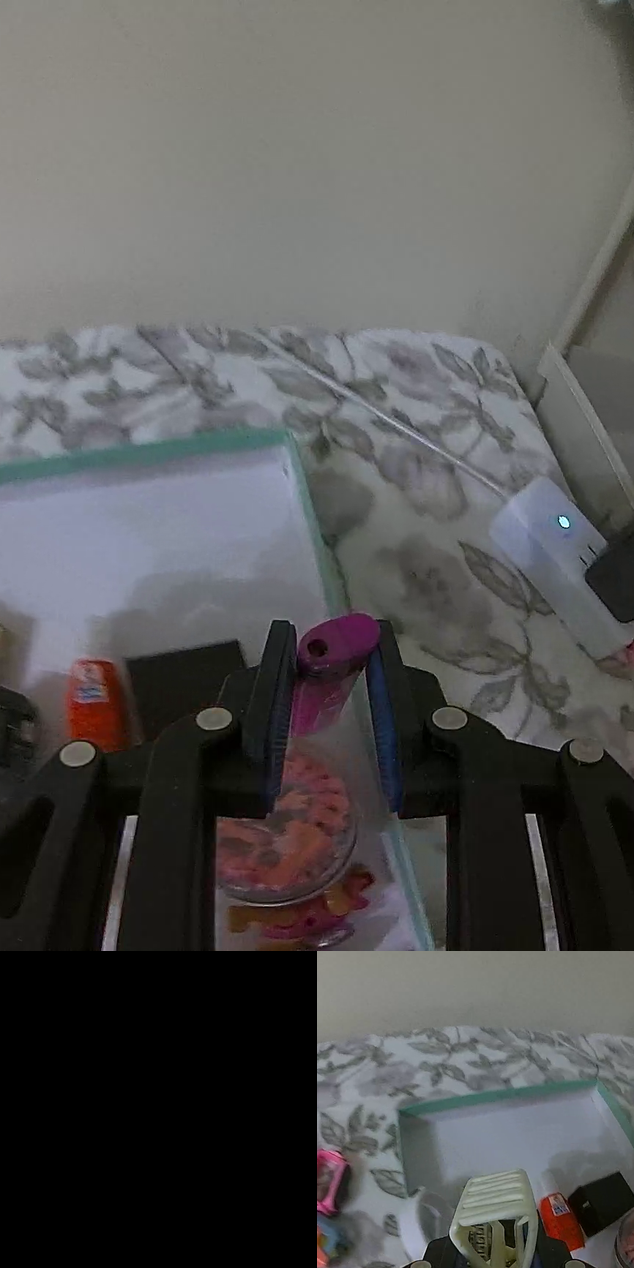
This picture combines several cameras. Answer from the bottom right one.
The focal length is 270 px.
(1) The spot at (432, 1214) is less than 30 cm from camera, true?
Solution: Yep
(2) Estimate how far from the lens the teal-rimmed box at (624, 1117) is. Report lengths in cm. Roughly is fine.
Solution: Close to 26 cm.
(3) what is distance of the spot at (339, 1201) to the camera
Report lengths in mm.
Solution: The spot at (339, 1201) sits about 210 mm away.
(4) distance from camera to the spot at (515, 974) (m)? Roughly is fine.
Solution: It's about 0.36 m away.
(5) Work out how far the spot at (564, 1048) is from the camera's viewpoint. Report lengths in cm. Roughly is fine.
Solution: The depth is 38 cm.
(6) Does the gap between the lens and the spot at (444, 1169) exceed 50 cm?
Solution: Nope
